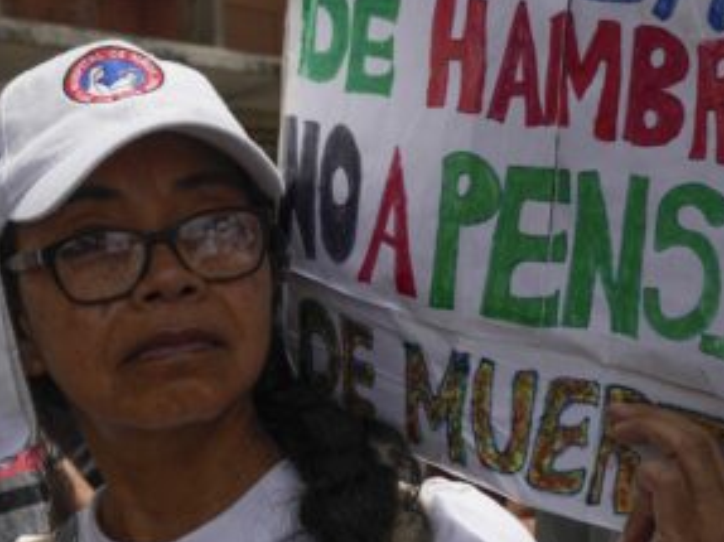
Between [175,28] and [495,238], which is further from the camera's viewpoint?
[175,28]

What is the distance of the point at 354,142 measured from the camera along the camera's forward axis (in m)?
1.96

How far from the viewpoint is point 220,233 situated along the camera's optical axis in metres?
1.80

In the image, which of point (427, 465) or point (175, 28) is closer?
point (427, 465)

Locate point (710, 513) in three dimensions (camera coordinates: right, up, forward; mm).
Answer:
(307, -214, 1691)

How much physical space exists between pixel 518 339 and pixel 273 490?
285 mm

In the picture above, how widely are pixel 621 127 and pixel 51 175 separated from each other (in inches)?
21.2

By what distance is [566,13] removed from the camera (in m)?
1.83

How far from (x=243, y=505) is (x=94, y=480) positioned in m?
1.56

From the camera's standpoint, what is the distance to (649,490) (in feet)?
5.61

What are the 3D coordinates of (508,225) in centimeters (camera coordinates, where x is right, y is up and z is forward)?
(14, 4, 185)

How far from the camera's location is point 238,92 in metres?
23.2

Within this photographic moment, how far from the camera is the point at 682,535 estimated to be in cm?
169

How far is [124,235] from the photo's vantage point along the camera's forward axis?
1.77 m

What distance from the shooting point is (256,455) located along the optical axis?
185cm

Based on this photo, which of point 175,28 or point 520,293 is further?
point 175,28

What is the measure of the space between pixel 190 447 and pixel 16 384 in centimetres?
25

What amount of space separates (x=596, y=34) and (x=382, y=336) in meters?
0.38

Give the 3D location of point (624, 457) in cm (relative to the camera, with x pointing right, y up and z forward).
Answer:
(25, -18, 179)

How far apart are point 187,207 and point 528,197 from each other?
332mm

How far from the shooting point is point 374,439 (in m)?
1.89
